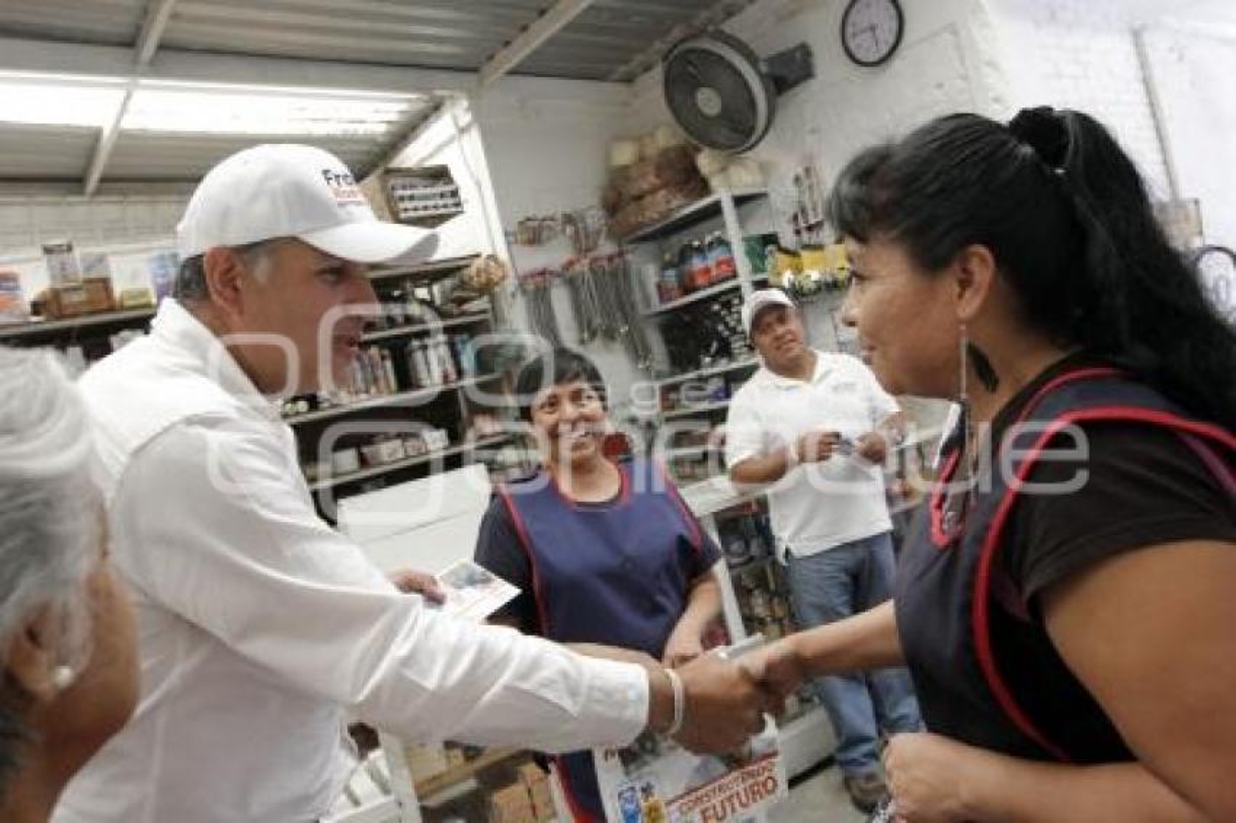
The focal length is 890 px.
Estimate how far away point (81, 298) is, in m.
4.223
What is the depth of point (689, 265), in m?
5.633
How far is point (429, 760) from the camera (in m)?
2.727
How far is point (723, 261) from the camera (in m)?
5.359
